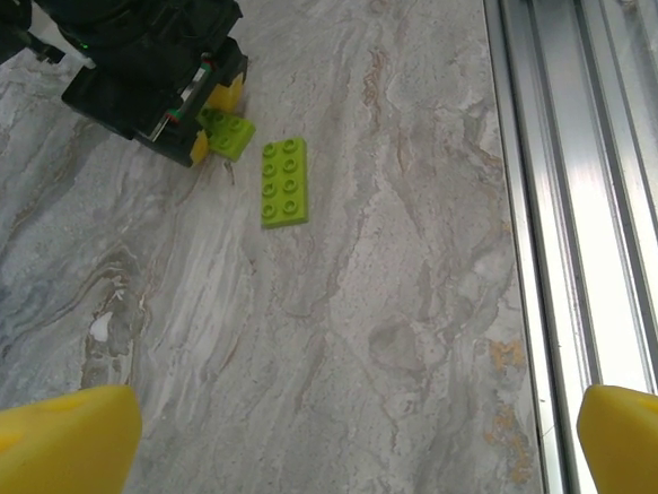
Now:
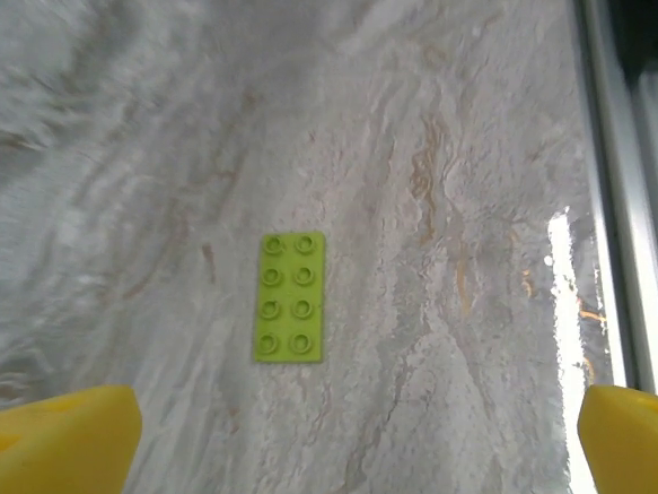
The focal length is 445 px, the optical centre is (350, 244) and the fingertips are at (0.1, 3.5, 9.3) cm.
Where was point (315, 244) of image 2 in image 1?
[296, 144]
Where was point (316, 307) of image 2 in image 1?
[299, 183]
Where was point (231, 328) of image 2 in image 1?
[247, 211]
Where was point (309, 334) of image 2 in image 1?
[295, 199]
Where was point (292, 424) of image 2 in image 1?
[290, 262]
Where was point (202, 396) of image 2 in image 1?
[232, 255]
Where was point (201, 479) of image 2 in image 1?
[235, 305]
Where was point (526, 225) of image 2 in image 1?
[445, 109]
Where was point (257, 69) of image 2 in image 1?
[253, 39]
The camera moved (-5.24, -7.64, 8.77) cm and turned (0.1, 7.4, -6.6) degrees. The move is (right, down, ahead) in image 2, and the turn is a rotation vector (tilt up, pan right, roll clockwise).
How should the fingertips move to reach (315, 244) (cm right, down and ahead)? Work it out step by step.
Match in image 1: (296, 144)
Lens distortion: small
With the camera's turn undone = (296, 144) rotated by (-0.1, -7.4, 6.6) degrees = (249, 134)
Parallax in y = 134 − 244 = -110 px
Pixels from centre = 134 − 244 = -110 px
Depth = (focal length × move down − pixels from centre × move ahead) ÷ parallax = (445 × (-7.64) − (-110) × 8.77) ÷ (-110) = (-3399.8 − (-964.7)) ÷ (-110) = -2435.1 ÷ (-110) = 22.1 cm
Right of the camera = (x − centre x) × depth ÷ focal length = (315 − 350) × 22.1 ÷ 445 = -1.7 cm
Down from the camera = (y − centre y) × depth ÷ focal length = (244 − 244) × 22.1 ÷ 445 = 0.0 cm
Offset = (right, down, depth) − fingertips = (-1.7, 0.0, 22.1) − (0.1, 3.5, 9.3) = (-1.8, -3.5, 12.8) cm
Between the fingers? no
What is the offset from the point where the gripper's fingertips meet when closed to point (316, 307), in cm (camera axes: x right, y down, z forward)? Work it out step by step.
Match in image 1: (299, 183)
Lens distortion: small
With the camera's turn undone = (299, 183) rotated by (-0.1, -7.4, 6.6) degrees = (247, 173)
Parallax in y = 173 − 307 = -134 px
Pixels from centre = 173 − 244 = -71 px
Depth = (focal length × move down − pixels from centre × move ahead) ÷ parallax = (445 × (-7.64) − (-71) × 8.77) ÷ (-134) = (-3399.8 − (-622.67)) ÷ (-134) = -2777.13 ÷ (-134) = 20.7 cm
Right of the camera = (x − centre x) × depth ÷ focal length = (316 − 350) × 20.7 ÷ 445 = -1.6 cm
Down from the camera = (y − centre y) × depth ÷ focal length = (307 − 244) × 20.7 ÷ 445 = 2.9 cm
Offset = (right, down, depth) − fingertips = (-1.6, 2.9, 20.7) − (0.1, 3.5, 9.3) = (-1.7, -0.6, 11.4) cm
Between the fingers? no
